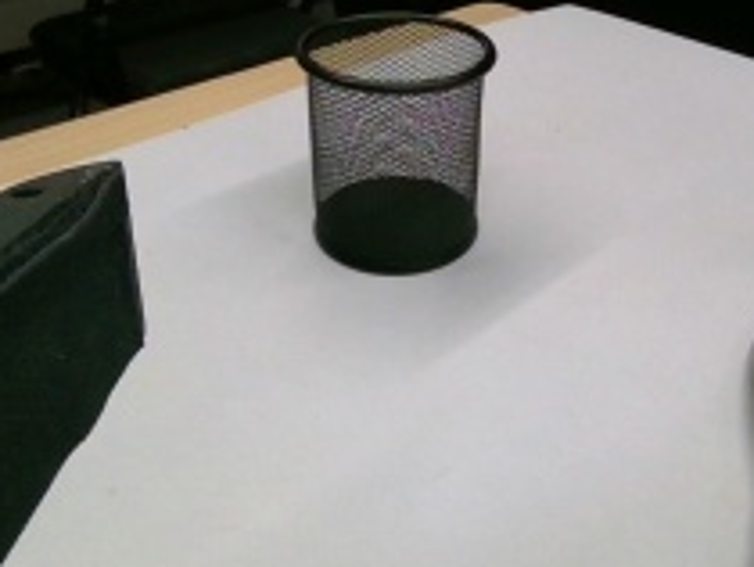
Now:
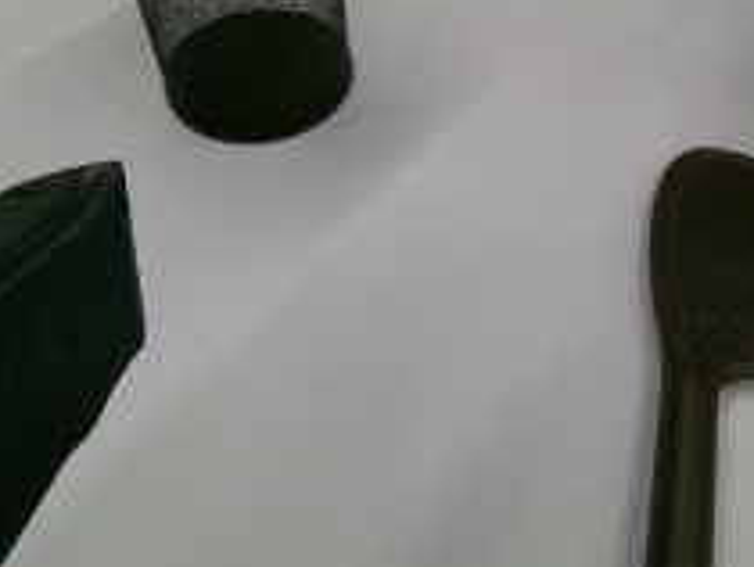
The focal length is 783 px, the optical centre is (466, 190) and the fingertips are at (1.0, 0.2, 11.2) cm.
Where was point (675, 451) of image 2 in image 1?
out of view
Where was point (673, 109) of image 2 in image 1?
out of view
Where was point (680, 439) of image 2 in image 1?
out of view
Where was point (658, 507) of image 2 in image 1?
out of view
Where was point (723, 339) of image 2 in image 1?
out of view
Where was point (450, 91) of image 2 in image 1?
[567, 249]
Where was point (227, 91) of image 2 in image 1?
[372, 222]
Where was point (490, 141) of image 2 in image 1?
[601, 291]
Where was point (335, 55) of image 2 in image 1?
[466, 205]
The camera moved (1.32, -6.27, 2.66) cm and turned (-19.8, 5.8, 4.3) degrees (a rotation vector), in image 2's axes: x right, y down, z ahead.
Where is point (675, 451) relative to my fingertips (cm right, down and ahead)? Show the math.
Match in image 1: out of view, so can't triangulate
Depth ≈ 24.0 cm
Right of the camera = (x − centre x) × depth / focal length = (675 − 466) × 24.0 / 783 = 6.4 cm
Down from the camera = (y − centre y) × depth / focal length = (451 − 190) × 24.0 / 783 = 8.0 cm
Offset = (right, down, depth) − fingertips = (6.4, 8.0, 24.0) − (1.0, 0.2, 11.2) = (5.4, 7.8, 12.8) cm
Is that point where the fingertips would close? no
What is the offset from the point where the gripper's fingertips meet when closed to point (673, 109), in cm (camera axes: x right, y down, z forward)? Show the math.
Match in image 1: out of view, so can't triangulate
Depth ≈ 35.1 cm
Right of the camera = (x − centre x) × depth / focal length = (673 − 466) × 35.1 / 783 = 9.3 cm
Down from the camera = (y − centre y) × depth / focal length = (109 − 190) × 35.1 / 783 = -3.6 cm
Offset = (right, down, depth) − fingertips = (9.3, -3.6, 35.1) − (1.0, 0.2, 11.2) = (8.3, -3.8, 23.9) cm
Is that point where the fingertips would close? no
